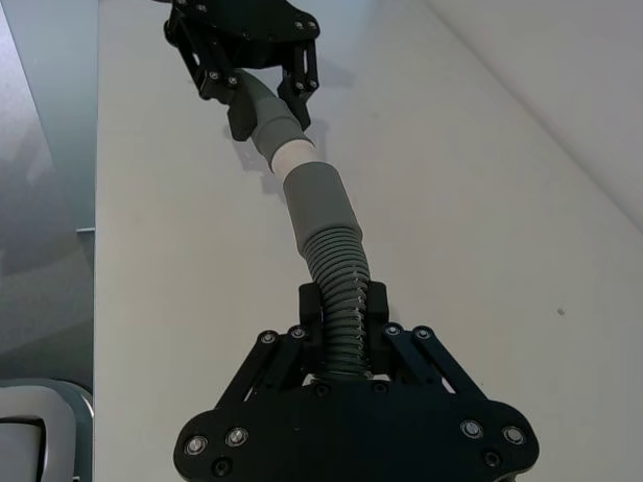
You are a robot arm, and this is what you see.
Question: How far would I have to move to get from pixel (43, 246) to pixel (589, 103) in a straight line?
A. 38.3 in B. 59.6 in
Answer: B

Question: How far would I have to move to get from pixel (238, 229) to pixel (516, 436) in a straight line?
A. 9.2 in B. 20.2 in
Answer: A

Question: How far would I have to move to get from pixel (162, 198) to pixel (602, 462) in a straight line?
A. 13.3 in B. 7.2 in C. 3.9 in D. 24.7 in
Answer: A

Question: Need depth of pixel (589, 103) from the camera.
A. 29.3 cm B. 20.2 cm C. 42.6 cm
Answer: C

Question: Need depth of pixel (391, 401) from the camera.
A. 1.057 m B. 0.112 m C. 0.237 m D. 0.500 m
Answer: B

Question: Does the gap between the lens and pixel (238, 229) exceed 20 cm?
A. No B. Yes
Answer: B

